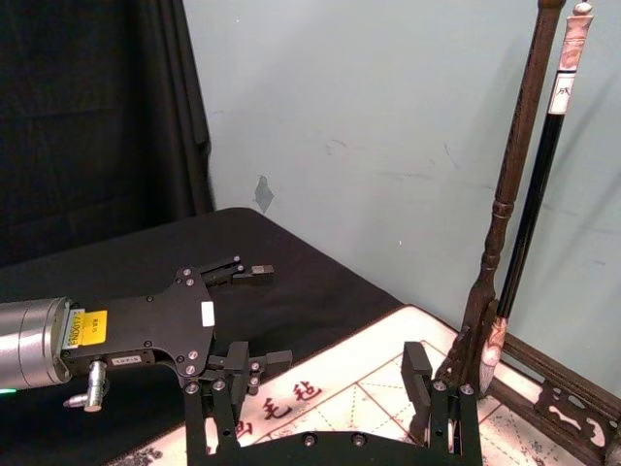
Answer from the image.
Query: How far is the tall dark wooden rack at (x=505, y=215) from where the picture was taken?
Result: Looks like 10.5 in.
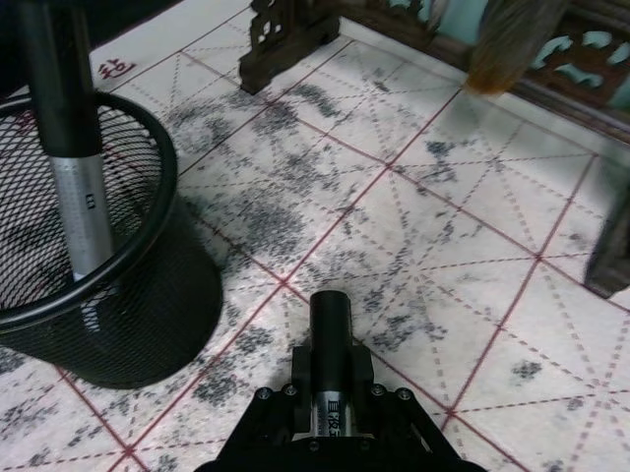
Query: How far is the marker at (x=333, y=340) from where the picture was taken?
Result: Looks like 6.2 in.
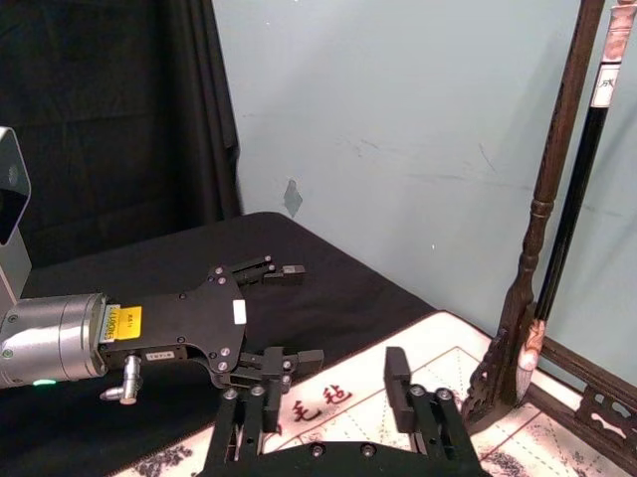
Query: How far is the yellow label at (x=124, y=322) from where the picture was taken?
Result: Looks like 10.6 in.
